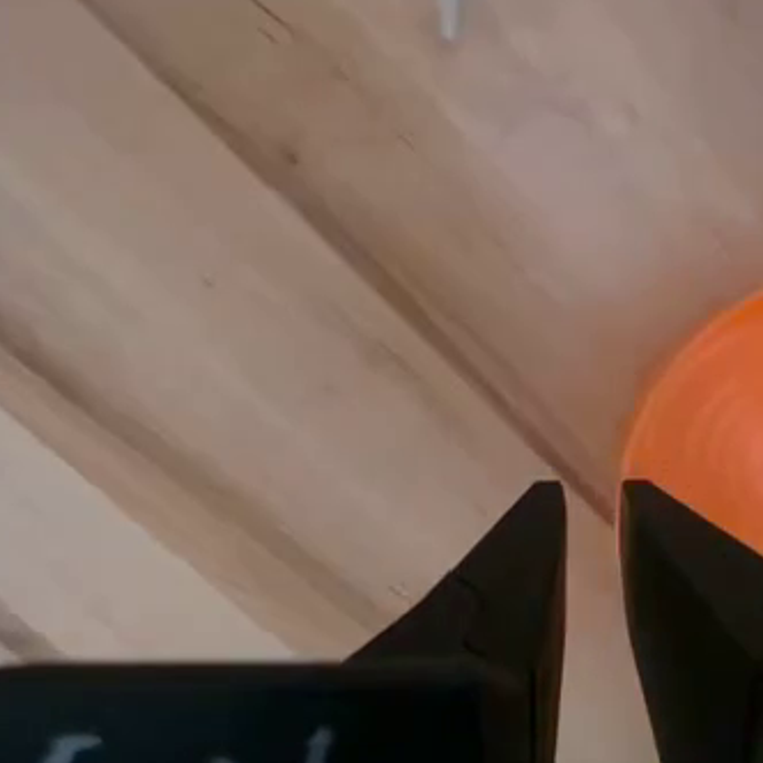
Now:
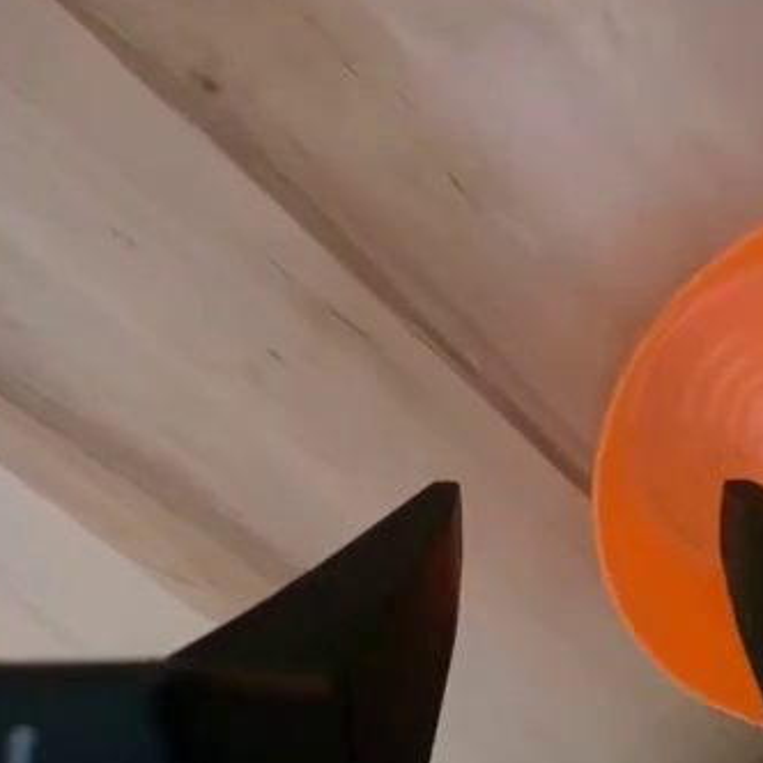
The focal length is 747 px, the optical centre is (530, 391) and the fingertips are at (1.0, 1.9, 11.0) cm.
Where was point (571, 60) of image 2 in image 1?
[596, 143]
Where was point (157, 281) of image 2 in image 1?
[235, 323]
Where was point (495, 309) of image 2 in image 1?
[525, 351]
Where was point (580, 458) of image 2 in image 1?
[598, 485]
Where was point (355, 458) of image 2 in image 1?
[398, 479]
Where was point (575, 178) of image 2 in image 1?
[598, 239]
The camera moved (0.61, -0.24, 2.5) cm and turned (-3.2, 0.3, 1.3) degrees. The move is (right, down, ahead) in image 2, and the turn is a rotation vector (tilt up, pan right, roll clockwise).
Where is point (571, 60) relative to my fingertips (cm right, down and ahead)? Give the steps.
In image 1: (596, 143)
Lens distortion: small
Without the rotation = (596, 143) rotated by (3.2, -0.3, -1.3) degrees = (587, 94)
Disparity in y = 94 - 60 = 34 px
Pixels from centre = 94 - 391 = -297 px
Depth = (focal length × move down - pixels from centre × move ahead) / disparity = (747 × (-0.24) - (-297) × 2.5) / 34 = (-179.28 - (-742.5)) / 34 = 563.22 / 34 = 16.6 cm
Right of the camera = (x - centre x) × depth / focal length = (571 - 530) × 16.6 / 747 = 0.9 cm
Down from the camera = (y - centre y) × depth / focal length = (60 - 391) × 16.6 / 747 = -7.4 cm
Offset = (right, down, depth) - fingertips = (0.9, -7.4, 16.6) - (1.0, 1.9, 11.0) = (-0.1, -9.3, 5.6) cm
Between the fingers? no
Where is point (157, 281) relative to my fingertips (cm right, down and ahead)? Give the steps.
In image 1: (235, 323)
Lens distortion: small
Without the rotation = (235, 323) rotated by (3.2, -0.3, -1.3) degrees = (227, 287)
Disparity in x = 227 - 157 = 70 px
Pixels from centre = 227 - 530 = -303 px
Depth = (focal length × move right - pixels from centre × move ahead) / disparity = (747 × 0.61 - (-303) × 2.5) / 70 = (455.67 - (-757.5)) / 70 = 1213.17 / 70 = 17.3 cm
Right of the camera = (x - centre x) × depth / focal length = (157 - 530) × 17.3 / 747 = -8.6 cm
Down from the camera = (y - centre y) × depth / focal length = (281 - 391) × 17.3 / 747 = -2.5 cm
Offset = (right, down, depth) - fingertips = (-8.6, -2.5, 17.3) - (1.0, 1.9, 11.0) = (-9.6, -4.4, 6.3) cm
Between the fingers? no
